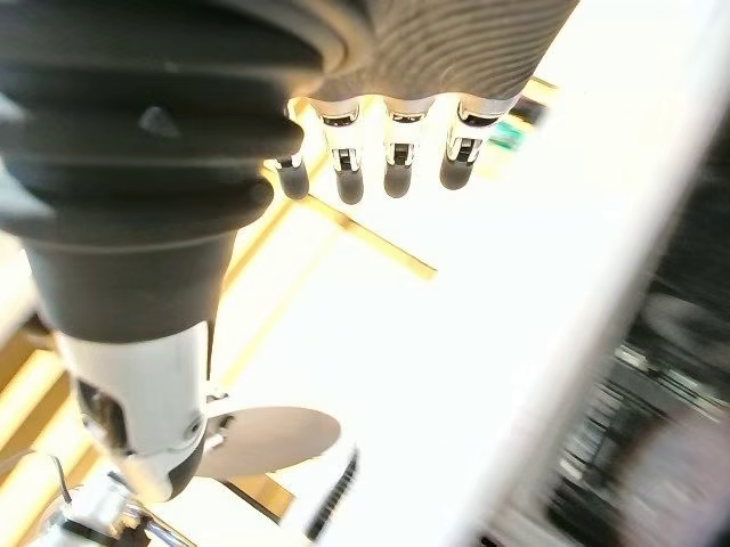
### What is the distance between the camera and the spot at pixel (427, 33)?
8.4 cm

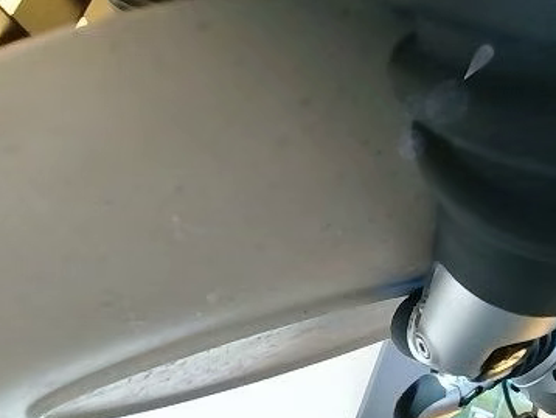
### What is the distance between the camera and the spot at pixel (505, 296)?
9.7 cm

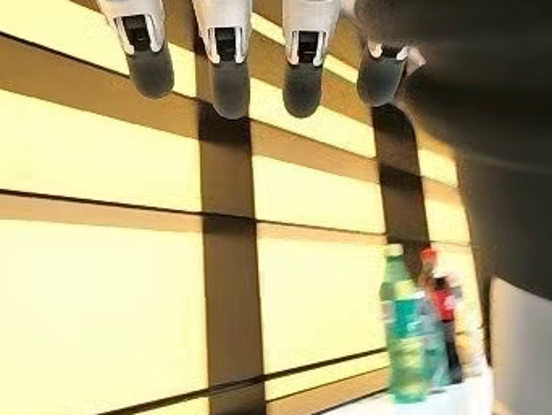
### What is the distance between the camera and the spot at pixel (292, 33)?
16.6 cm

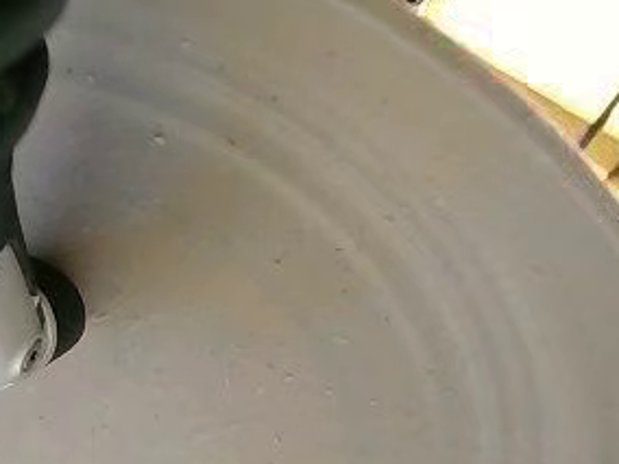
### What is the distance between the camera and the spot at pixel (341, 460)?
12.6 cm

